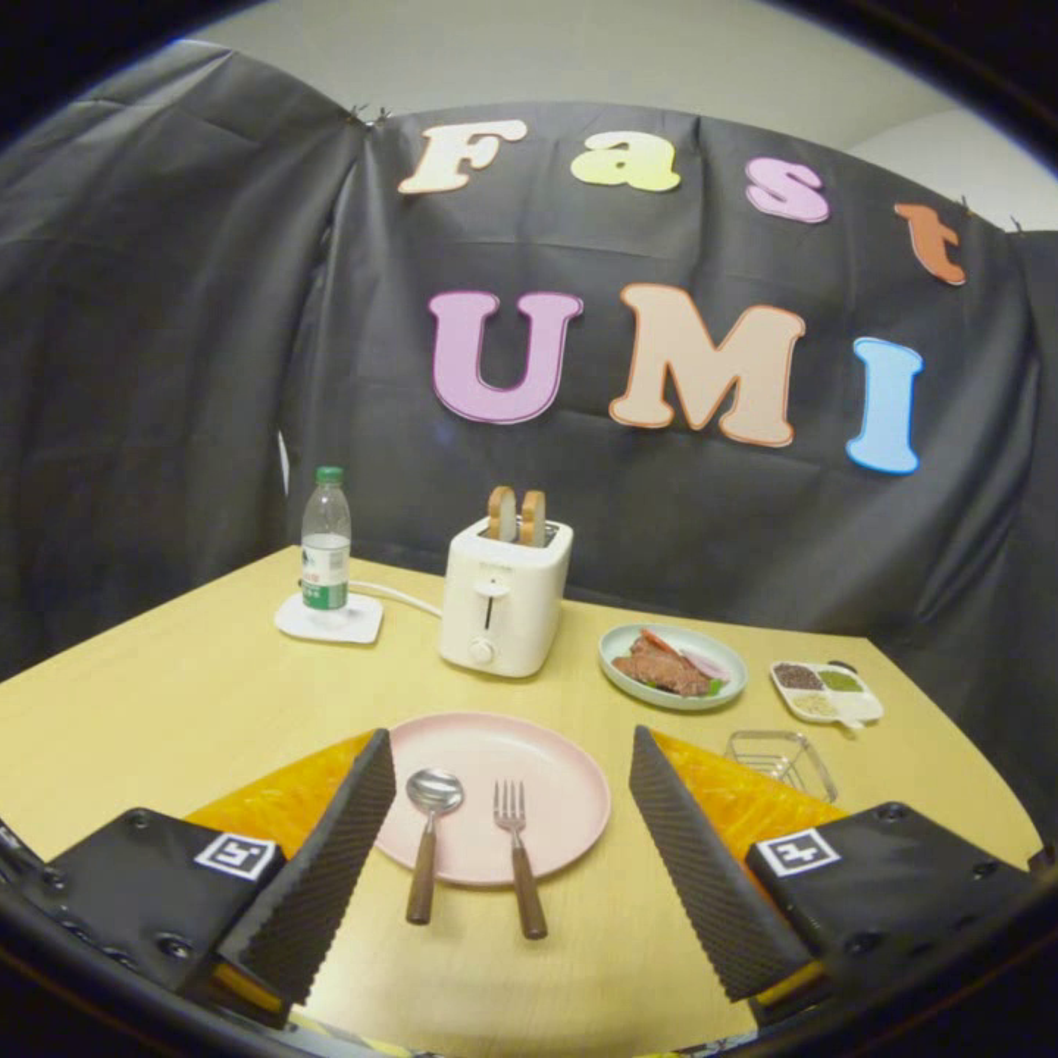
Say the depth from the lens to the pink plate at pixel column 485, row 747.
Roughly 16.0 in.
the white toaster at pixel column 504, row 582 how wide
Roughly 5.0 in.
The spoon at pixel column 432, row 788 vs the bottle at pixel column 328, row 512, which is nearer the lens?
The spoon.
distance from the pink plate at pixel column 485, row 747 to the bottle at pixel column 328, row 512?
Roughly 13.9 in.
